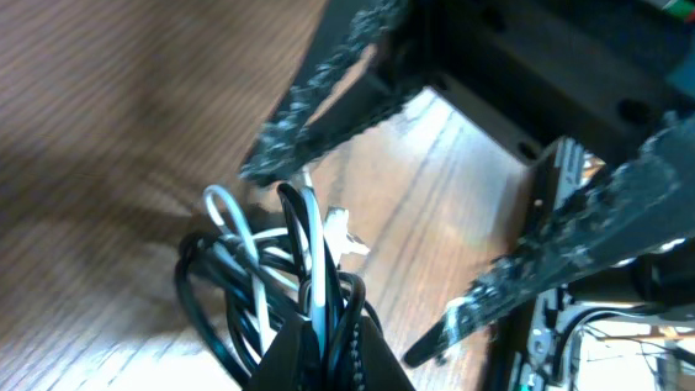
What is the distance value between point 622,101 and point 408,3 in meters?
0.06

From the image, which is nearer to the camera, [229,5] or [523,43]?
[523,43]

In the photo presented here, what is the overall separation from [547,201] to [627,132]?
331mm

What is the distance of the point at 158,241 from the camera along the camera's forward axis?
0.552ft

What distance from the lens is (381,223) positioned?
0.26 metres

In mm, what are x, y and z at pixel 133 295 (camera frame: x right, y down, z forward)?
(-87, 41, 158)

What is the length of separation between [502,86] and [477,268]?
0.23 m

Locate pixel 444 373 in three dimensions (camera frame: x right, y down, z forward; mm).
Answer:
(66, 123, 277)

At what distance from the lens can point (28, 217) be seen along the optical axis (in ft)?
0.46

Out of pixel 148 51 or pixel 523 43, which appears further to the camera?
pixel 148 51

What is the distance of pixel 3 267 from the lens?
13.3 cm

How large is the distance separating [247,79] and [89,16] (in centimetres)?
7.5

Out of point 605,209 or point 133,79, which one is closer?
point 605,209

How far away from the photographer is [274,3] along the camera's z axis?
23.3cm

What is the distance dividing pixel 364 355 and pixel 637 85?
0.08 metres

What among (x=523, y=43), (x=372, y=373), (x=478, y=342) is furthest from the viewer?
(x=478, y=342)

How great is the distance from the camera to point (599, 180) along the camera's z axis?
0.266ft

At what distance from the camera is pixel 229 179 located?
0.20 meters

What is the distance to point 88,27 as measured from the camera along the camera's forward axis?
163 mm

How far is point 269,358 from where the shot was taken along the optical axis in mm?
71

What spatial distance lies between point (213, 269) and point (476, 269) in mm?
226

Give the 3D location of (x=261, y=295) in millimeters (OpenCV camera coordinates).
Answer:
(-35, 41, 164)

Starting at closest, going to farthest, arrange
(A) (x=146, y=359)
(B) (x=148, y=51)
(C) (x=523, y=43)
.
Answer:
(C) (x=523, y=43) → (A) (x=146, y=359) → (B) (x=148, y=51)
